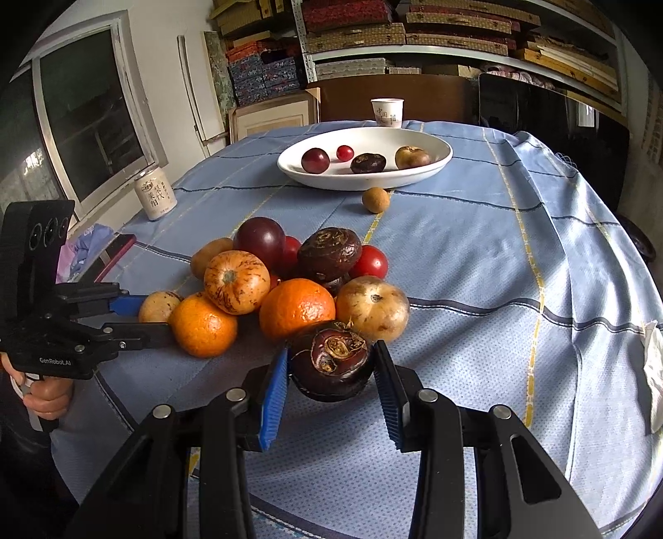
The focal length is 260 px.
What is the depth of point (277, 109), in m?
1.230
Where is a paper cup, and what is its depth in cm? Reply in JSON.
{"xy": [388, 112], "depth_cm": 45.3}
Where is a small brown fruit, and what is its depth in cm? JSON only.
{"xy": [376, 200], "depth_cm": 24.5}
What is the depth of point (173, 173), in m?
1.194
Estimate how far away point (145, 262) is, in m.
0.278
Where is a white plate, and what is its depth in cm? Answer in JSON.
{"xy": [365, 180], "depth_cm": 25.6}
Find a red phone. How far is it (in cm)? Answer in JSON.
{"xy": [116, 257], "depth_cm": 30.1}
